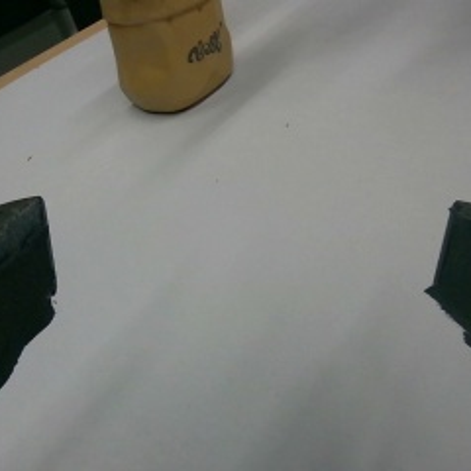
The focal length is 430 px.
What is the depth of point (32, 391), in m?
0.162
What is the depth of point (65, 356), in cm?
17.0
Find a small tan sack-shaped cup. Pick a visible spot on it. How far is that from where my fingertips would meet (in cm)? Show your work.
Where the fingertips would meet: pixel (252, 259), depth ≈ 11.2 cm
Small tan sack-shaped cup: pixel (169, 34), depth ≈ 25.8 cm
Ahead = object depth - fingertip depth = 25.8 - 11.2 = 14.6 cm
Right of the fingertips ≈ -3.6 cm
Down from the fingertips ≈ -12.8 cm
Distance = √(ahead² + right² + down²) = √(14.6² + (-3.6)² + (-12.8)²) = 19.7 cm
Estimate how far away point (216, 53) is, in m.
0.286
